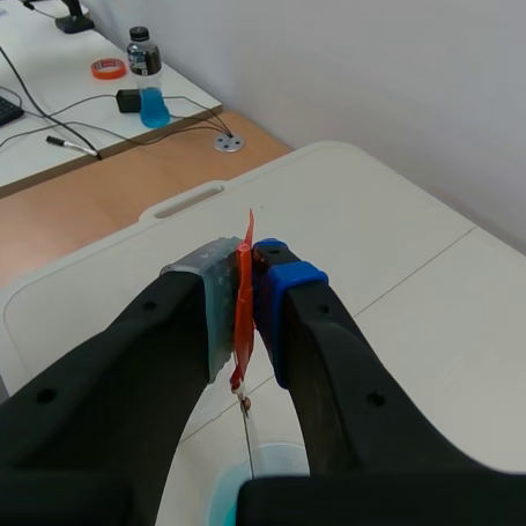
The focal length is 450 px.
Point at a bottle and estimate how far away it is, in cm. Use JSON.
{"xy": [143, 57], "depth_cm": 97.1}
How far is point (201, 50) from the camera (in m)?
1.161
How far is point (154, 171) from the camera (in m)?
0.993
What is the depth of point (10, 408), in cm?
6.1
